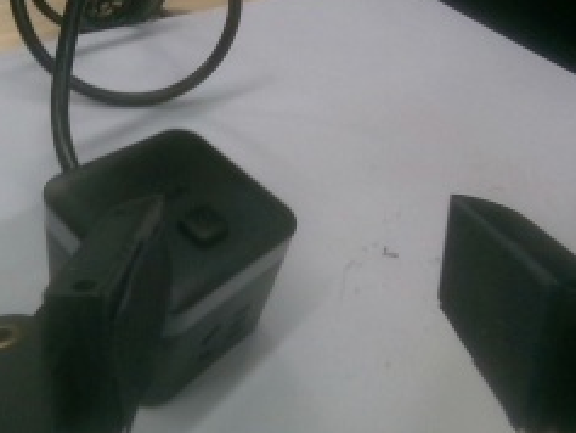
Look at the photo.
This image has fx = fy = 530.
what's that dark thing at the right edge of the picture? it's one of the gripper's jaws.
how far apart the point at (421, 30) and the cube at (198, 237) 37.2 cm
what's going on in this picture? a robot gripper's two dark jaws are open over a white surface, with the left one in front of a black cube-shaped device that has a cable.
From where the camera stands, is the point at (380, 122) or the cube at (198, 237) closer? the cube at (198, 237)
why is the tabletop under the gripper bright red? it's not red, it's white.
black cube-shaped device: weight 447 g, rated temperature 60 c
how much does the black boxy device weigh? it weighs 447 g.
